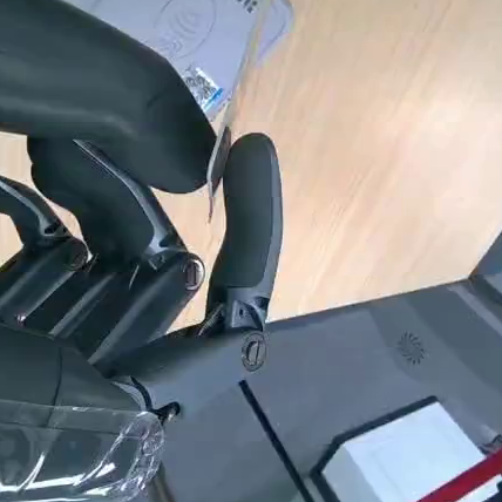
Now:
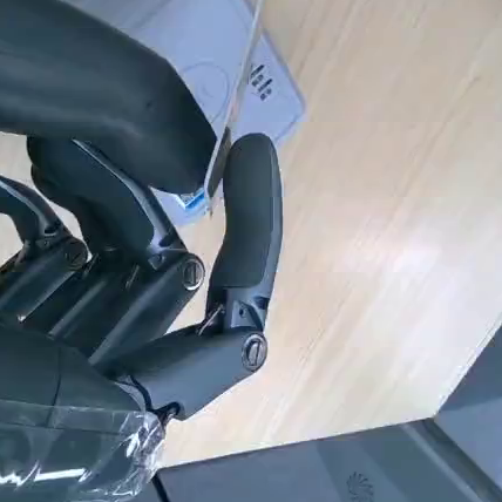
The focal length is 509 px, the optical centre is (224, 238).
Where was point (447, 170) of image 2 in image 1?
[459, 43]
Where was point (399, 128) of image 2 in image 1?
[401, 9]
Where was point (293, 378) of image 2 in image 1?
[321, 254]
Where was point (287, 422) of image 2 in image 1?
[320, 293]
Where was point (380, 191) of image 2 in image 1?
[388, 75]
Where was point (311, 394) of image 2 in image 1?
[340, 267]
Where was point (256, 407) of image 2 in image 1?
[288, 282]
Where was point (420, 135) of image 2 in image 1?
[425, 13]
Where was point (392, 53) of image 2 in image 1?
out of view
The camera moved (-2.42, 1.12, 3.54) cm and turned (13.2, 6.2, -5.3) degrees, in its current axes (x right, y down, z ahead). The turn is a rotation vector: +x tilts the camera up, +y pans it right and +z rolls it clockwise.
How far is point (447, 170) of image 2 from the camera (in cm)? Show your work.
In image 1: (459, 43)
Lens distortion: small
Without the rotation = (459, 43) rotated by (-13.2, -6.2, 5.3) degrees = (395, 191)
Parallax in x = 395 - 447 = -52 px
Pixels from centre = 395 - 224 = 171 px
Depth = (focal length * move right - pixels from centre * move ahead) / parallax = (509 * (-2.42) - 171 * 3.54) / (-52) = (-1231.78 - 605.34) / (-52) = -1837.12 / (-52) = 35.3 cm
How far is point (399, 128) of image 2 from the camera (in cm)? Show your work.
In image 1: (401, 9)
Lens distortion: small
Without the rotation = (401, 9) rotated by (-13.2, -6.2, 5.3) degrees = (345, 156)
Parallax in x = 345 - 399 = -54 px
Pixels from centre = 345 - 224 = 121 px
Depth = (focal length * move right - pixels from centre * move ahead) / parallax = (509 * (-2.42) - 121 * 3.54) / (-54) = (-1231.78 - 428.34) / (-54) = -1660.12 / (-54) = 30.7 cm
